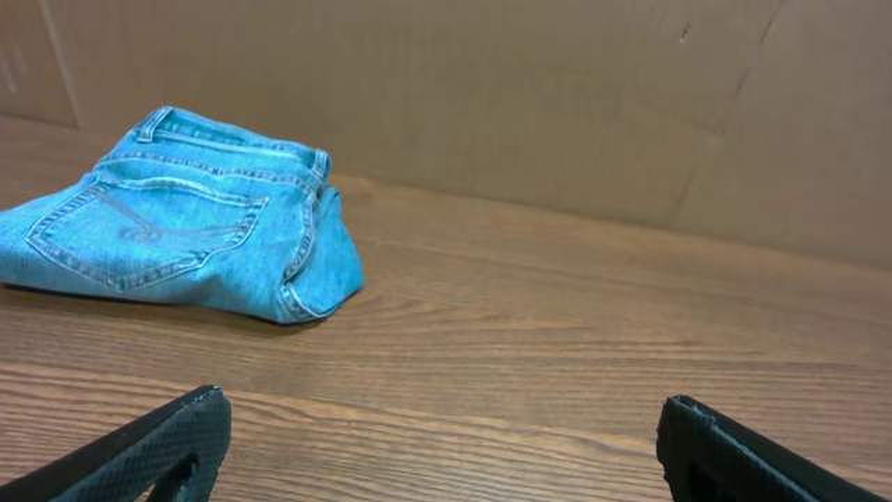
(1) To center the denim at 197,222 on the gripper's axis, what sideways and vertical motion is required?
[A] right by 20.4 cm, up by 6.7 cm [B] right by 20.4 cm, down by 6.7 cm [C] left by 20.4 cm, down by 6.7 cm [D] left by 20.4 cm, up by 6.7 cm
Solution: C
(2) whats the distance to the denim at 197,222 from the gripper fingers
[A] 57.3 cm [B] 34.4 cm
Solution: B
